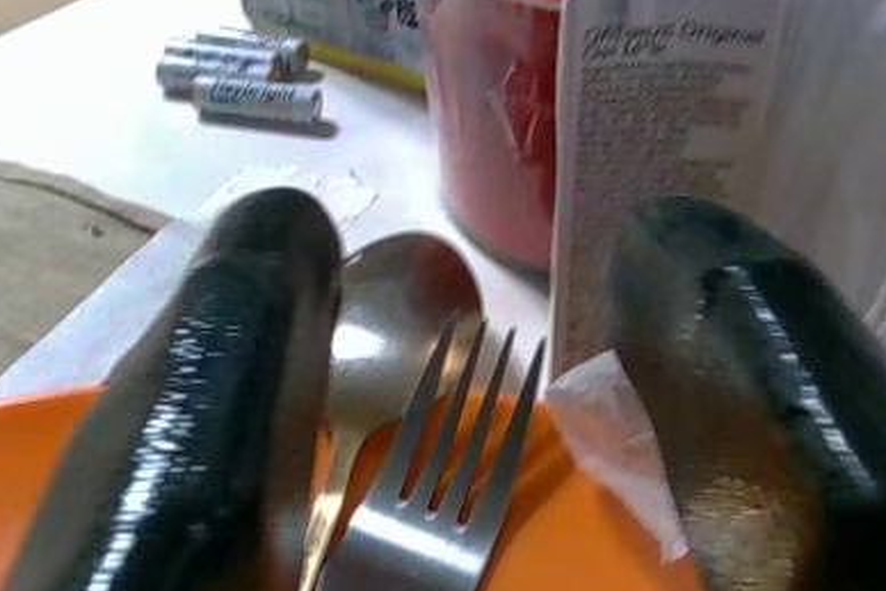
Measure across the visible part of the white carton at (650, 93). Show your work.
Real size ≈ 3.0 cm
Endpoints: (560, 89), (768, 99)
Apparent size = √((768 - 560)² + (99 - 89)²) = 208 px
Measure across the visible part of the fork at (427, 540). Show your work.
Real size ≈ 2.4 cm
Endpoints: (359, 506), (484, 569)
Apparent size = √((484 - 359)² + (569 - 506)²) = 140 px
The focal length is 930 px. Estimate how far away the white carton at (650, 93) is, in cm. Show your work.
Distance from the camera = focal length · real size / apparent size = 930 · 3.0 / 208 = 13.4 cm
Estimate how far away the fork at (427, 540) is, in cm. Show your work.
Distance from the camera = focal length · real size / apparent size = 930 · 2.4 / 140 = 15.9 cm
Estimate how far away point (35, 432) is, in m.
0.182
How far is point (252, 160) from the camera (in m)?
0.300
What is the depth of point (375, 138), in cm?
31.2
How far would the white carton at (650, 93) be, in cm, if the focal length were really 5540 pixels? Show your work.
Distance from the camera = focal length · real size / apparent size = 5540 · 3.0 / 208 = 79.9 cm
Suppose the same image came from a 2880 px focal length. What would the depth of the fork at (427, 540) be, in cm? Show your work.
Distance from the camera = focal length · real size / apparent size = 2880 · 2.4 / 140 = 49.4 cm
